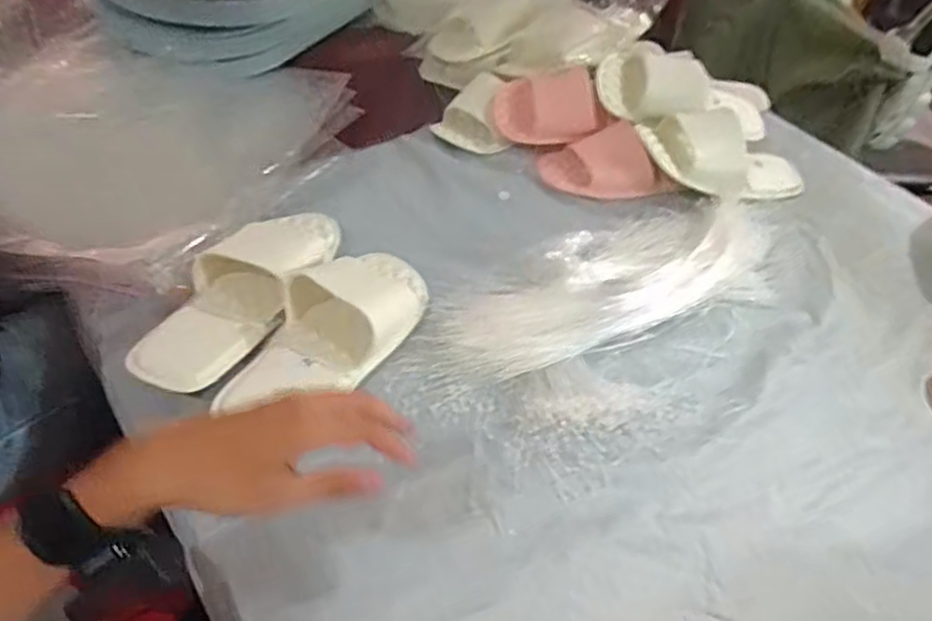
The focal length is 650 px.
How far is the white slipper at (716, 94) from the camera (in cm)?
86.0
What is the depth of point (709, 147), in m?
0.782
